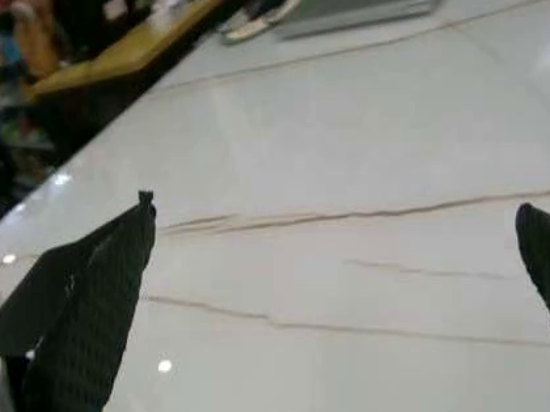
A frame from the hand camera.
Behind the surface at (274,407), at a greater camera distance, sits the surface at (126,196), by 32.8 centimetres.
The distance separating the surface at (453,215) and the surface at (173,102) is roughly 60.0 centimetres.
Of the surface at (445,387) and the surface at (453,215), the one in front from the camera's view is the surface at (445,387).
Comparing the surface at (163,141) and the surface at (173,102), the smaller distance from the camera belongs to the surface at (163,141).
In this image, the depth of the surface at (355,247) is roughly 33.2 centimetres.
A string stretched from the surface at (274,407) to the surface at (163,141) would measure 48.0 centimetres.
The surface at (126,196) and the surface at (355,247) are 37.9 centimetres apart.
